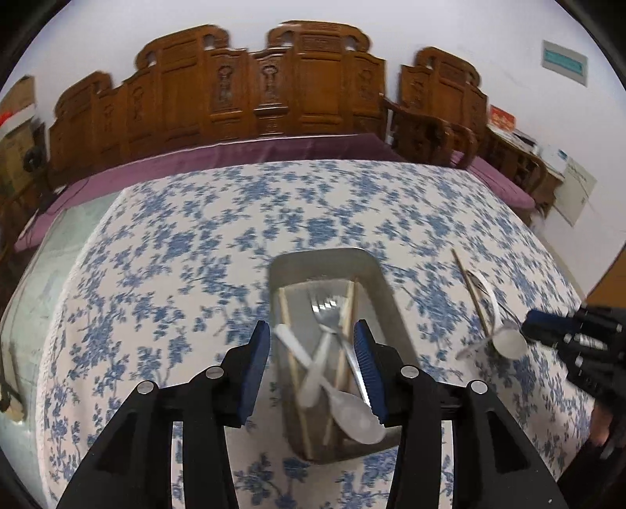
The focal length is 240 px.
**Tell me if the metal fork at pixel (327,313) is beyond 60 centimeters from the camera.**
no

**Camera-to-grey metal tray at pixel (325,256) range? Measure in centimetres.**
about 27.2 centimeters

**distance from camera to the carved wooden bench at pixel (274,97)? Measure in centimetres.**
about 93.9 centimeters

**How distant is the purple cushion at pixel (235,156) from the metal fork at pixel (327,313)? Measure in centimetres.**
about 83.0 centimeters

